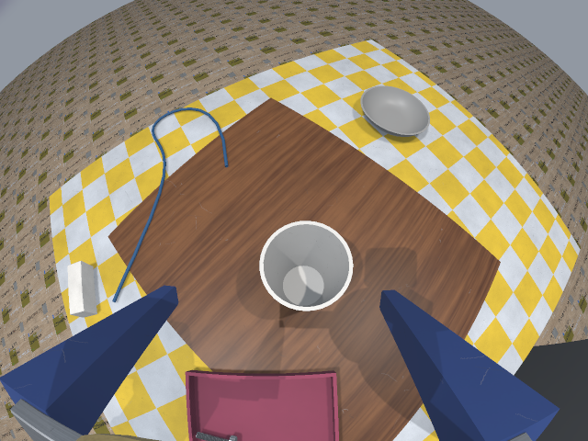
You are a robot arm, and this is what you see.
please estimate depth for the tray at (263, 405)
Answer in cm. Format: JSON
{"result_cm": 22.5}
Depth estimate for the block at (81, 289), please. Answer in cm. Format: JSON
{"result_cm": 24.8}
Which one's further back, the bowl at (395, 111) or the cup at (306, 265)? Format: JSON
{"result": "bowl"}
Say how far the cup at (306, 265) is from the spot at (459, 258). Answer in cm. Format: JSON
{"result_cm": 19.5}
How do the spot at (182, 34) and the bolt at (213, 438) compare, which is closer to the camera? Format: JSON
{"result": "bolt at (213, 438)"}
